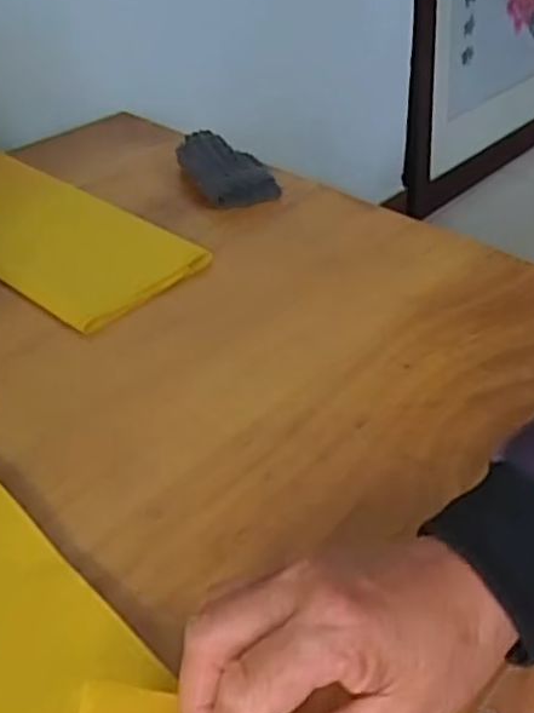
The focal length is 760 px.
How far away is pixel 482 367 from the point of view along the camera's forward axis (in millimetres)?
478

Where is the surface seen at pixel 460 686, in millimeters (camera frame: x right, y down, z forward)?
(69, 116, 276)

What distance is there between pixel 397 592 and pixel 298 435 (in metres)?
0.171

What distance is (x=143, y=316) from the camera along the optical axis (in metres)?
0.525

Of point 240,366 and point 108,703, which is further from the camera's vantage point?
point 240,366

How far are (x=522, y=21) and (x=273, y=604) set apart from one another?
158.0cm

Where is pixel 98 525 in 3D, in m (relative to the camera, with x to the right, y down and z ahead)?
(-0.086, 0.086, 0.398)

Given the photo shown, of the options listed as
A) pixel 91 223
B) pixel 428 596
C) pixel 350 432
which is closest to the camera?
pixel 428 596

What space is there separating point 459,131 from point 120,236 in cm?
117.1

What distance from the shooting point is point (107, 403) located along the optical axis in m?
0.464

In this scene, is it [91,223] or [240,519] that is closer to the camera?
[240,519]

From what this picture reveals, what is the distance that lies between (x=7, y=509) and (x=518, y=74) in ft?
5.156

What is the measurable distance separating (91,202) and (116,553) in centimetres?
35.8

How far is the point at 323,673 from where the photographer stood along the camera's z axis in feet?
0.860

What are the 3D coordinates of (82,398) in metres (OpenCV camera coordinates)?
(-0.112, 0.025, 0.468)

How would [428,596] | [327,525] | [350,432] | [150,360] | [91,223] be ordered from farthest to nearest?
[91,223] → [150,360] → [350,432] → [327,525] → [428,596]

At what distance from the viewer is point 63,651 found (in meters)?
0.330

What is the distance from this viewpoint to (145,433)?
444 millimetres

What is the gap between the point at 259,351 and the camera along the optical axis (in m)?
0.494

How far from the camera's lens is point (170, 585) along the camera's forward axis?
368 millimetres

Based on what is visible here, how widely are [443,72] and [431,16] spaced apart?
0.111 meters

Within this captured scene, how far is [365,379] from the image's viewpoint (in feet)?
1.549
